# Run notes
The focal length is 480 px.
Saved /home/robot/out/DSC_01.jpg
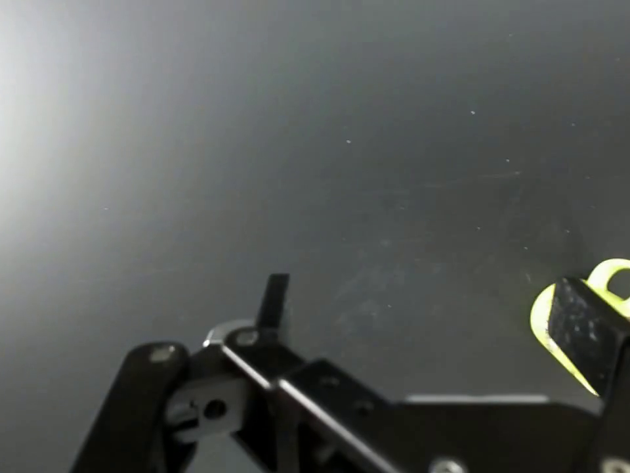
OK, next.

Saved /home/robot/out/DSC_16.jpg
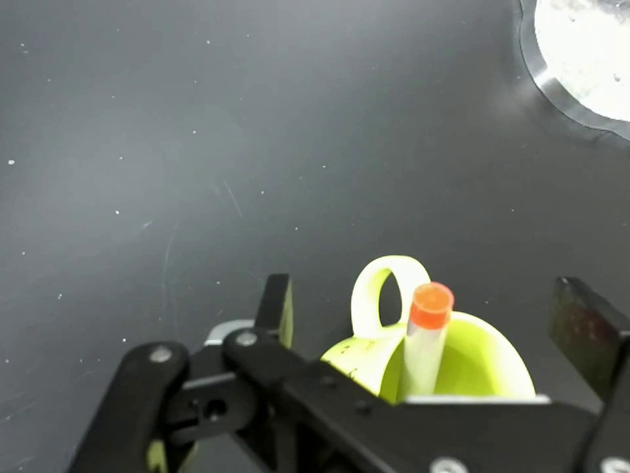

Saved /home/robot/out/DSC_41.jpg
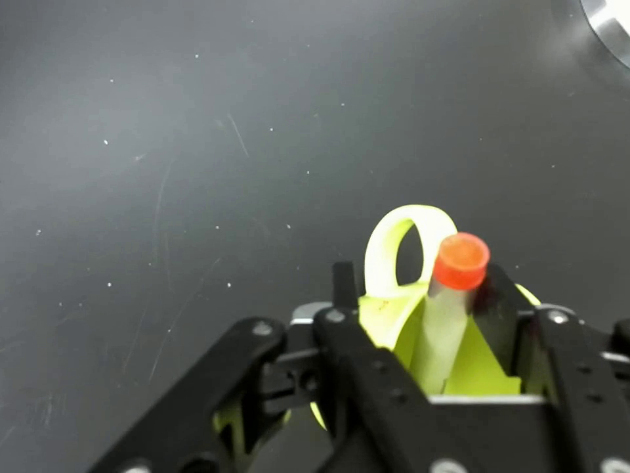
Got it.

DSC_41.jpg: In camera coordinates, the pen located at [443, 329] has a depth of 174 millimeters.
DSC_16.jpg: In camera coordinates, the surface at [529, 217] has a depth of 383 millimeters.
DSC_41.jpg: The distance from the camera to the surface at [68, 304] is 227 millimeters.
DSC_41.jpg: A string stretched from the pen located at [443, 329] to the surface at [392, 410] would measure 96 millimeters.
